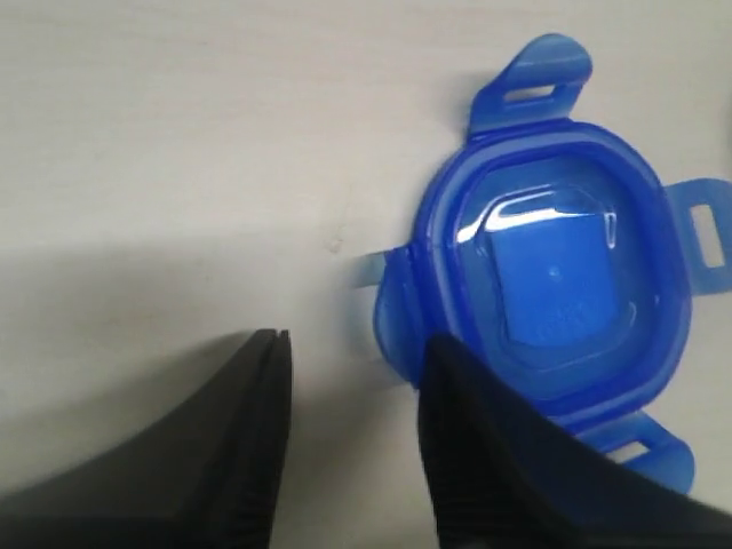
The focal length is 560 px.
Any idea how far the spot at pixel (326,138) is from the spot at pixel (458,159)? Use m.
0.035
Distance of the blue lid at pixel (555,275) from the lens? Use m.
0.158
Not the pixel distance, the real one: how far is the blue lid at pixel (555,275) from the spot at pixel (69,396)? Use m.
0.124
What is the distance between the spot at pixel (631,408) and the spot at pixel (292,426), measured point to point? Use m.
0.095
